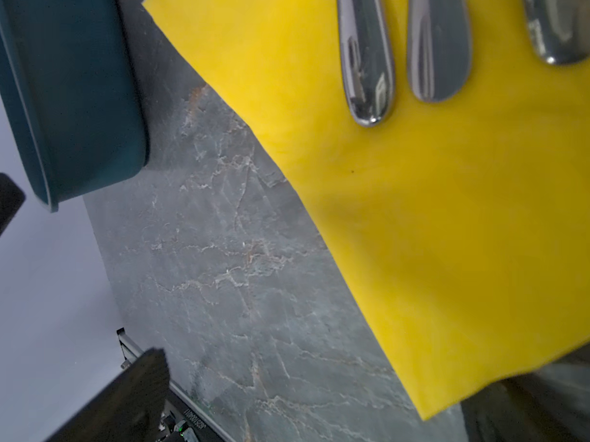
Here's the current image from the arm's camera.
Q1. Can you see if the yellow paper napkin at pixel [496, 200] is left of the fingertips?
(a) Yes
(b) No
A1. b

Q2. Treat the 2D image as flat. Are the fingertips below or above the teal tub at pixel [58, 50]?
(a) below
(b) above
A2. a

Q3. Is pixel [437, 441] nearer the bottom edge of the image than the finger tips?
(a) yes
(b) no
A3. a

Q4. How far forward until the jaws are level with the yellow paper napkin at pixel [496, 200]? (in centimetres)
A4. 0.7 cm.

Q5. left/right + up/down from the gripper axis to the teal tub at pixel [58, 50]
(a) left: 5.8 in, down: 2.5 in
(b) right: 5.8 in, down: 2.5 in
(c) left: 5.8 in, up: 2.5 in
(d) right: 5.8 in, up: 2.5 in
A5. c

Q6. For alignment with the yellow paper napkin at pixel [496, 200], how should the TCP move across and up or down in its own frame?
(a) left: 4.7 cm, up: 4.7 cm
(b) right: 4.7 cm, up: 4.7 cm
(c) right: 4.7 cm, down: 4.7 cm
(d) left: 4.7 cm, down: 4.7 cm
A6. b

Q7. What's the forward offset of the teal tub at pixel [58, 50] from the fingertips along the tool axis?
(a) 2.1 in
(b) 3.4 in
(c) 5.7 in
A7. c

